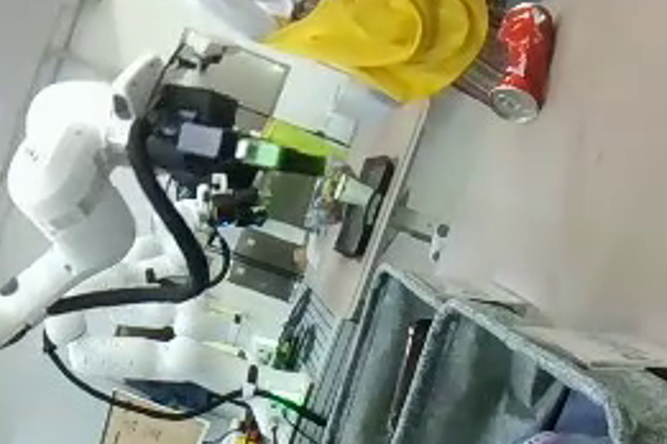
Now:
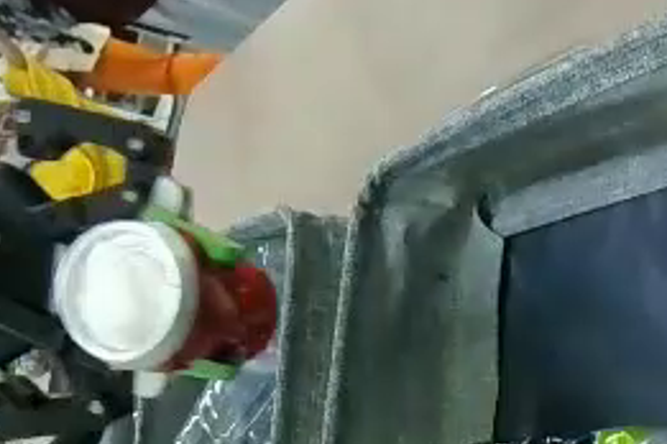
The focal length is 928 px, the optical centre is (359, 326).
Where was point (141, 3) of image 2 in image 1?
out of view
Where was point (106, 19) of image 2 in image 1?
out of view
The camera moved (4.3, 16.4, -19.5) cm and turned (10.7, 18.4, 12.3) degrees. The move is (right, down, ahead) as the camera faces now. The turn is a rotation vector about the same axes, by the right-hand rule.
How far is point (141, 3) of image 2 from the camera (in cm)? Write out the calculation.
In image 1: out of view, so can't triangulate
Depth by eye ≈ 219.8 cm
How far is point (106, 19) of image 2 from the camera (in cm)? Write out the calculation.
In image 1: out of view, so can't triangulate
Depth by eye ≈ 220.8 cm
